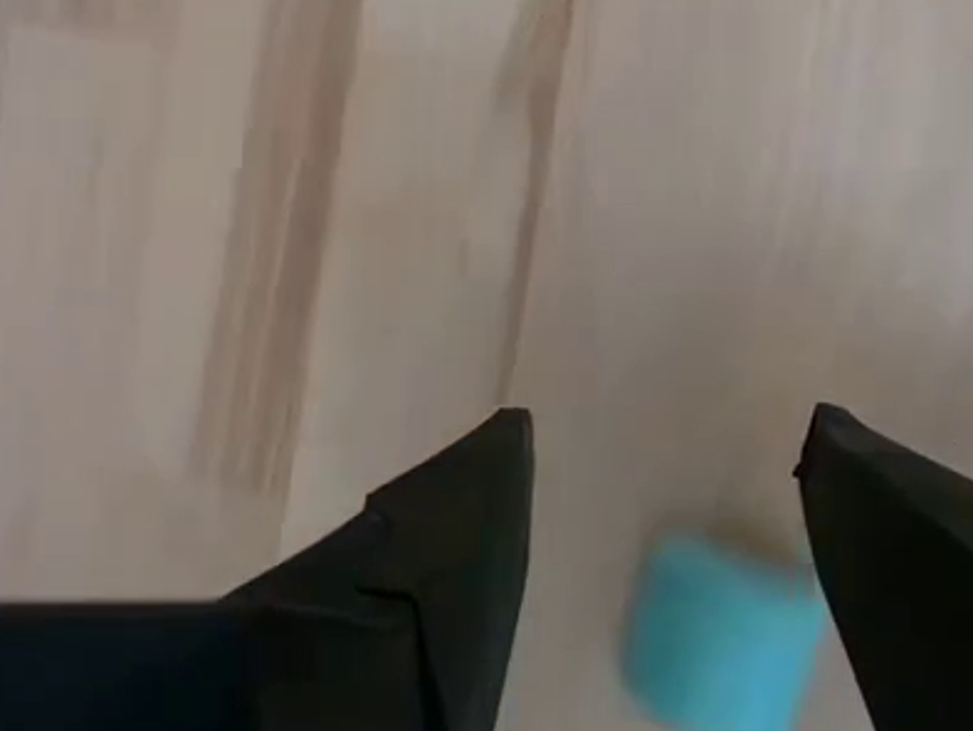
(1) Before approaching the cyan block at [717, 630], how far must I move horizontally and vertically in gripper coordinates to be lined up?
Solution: Right by 0.4 inches; down by 2.0 inches
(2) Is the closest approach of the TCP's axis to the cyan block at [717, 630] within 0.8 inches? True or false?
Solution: False
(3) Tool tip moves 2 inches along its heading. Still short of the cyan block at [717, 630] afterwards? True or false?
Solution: False
